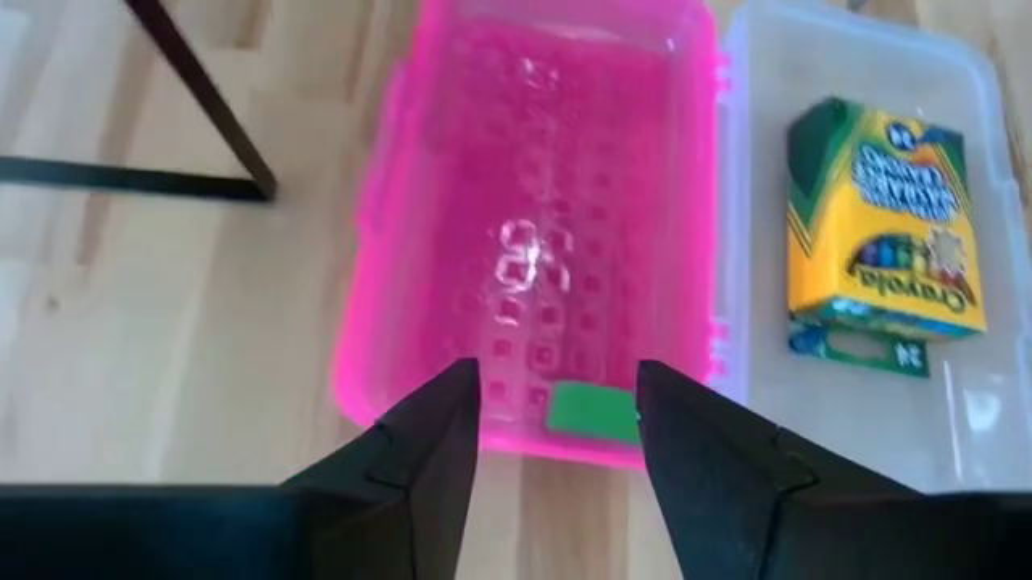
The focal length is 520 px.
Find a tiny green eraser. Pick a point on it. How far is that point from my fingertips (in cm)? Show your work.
Where the fingertips would meet: pixel (568, 386), depth ≈ 11.0 cm
Tiny green eraser: pixel (589, 410), depth ≈ 20.2 cm
Ahead = object depth − fingertip depth = 20.2 − 11.0 = 9.2 cm
Right of the fingertips ≈ 1.7 cm
Down from the fingertips ≈ 2.5 cm
Straight-line distance = √(ahead² + right² + down²) = √(9.2² + 1.7² + 2.5²) = 9.7 cm
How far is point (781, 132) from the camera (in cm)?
26.5
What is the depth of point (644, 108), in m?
0.253
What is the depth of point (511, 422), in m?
0.205
